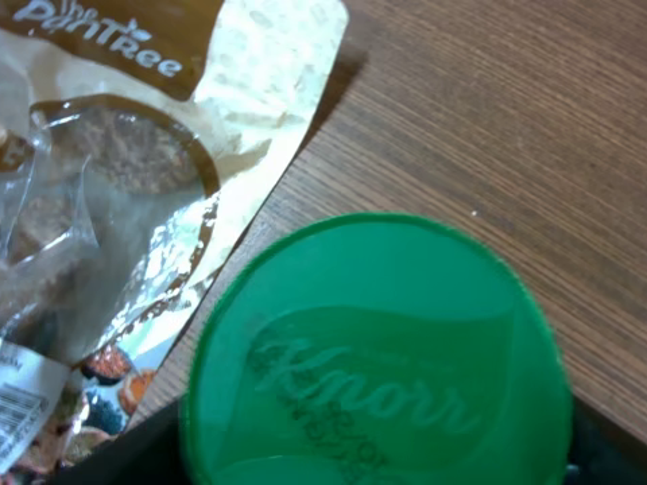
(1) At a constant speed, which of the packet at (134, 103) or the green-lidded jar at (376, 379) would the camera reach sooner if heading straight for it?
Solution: the green-lidded jar
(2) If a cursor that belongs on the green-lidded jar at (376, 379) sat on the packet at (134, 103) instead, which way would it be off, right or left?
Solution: left
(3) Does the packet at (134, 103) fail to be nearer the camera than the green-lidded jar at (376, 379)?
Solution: yes
